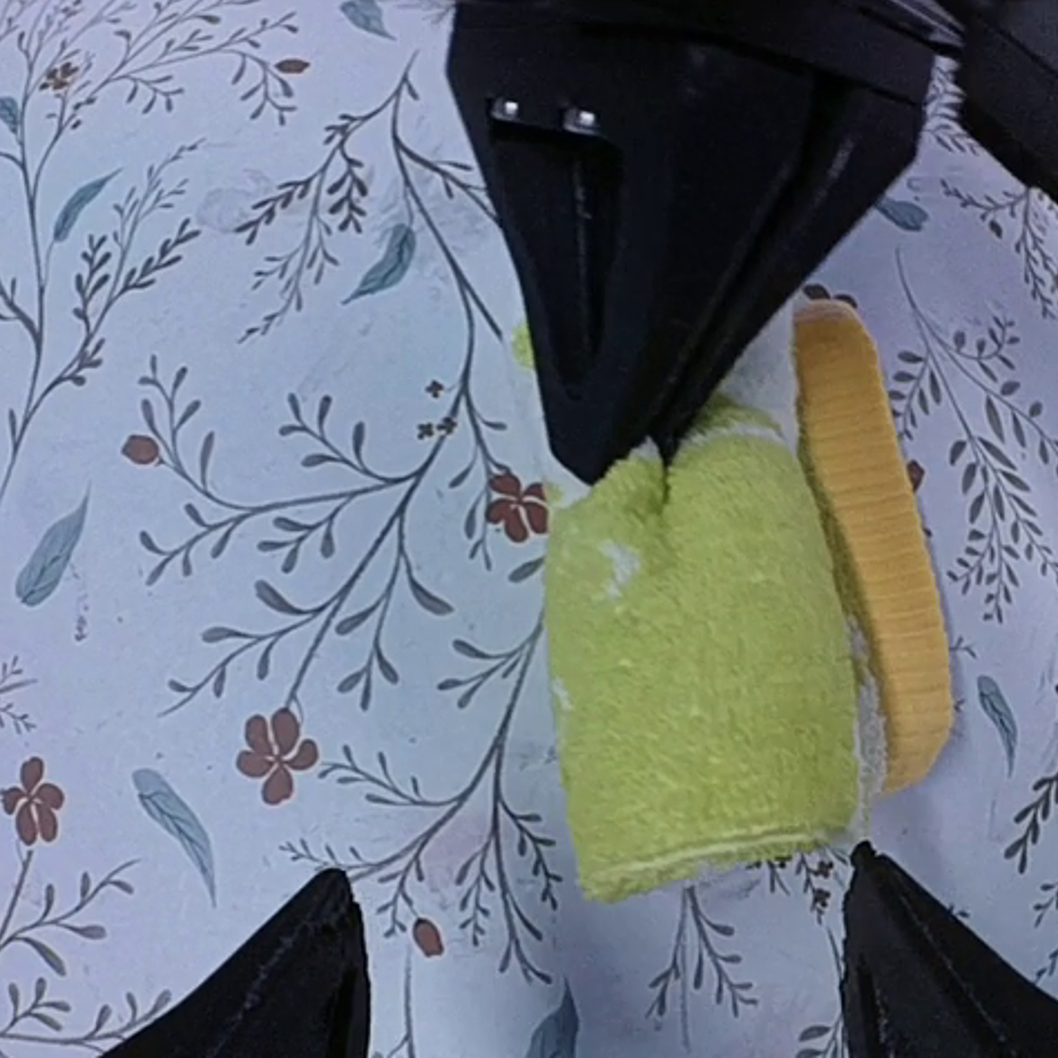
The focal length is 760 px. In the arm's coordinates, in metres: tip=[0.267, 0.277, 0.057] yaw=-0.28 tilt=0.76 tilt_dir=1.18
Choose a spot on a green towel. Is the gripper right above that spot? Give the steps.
Green towel: at (708, 699)
Where the gripper would land: (599, 898)
Offset right in the image ≈ 0.014 m
Offset up in the image ≈ 0.028 m
Image right, in the arm's axes = (cos(yaw), sin(yaw)) = (cos(-0.28), sin(-0.28)) = (0.961, -0.276)
Image up, in the arm's axes = (-sin(yaw), cos(yaw)) = (0.276, 0.961)
Move = offset right × image right + offset up × image up = 0.014 × (0.961, -0.276) + 0.028 × (0.276, 0.961) = (0.021, 0.023) m
Goal = tip + move = (0.267, 0.277) + (0.021, 0.023) = (0.288, 0.300) m
Distance to move = √(0.021² + 0.023²) = 0.031 m
Lined up (within 0.02 m)? 0.031 ≥ 0.02, so no
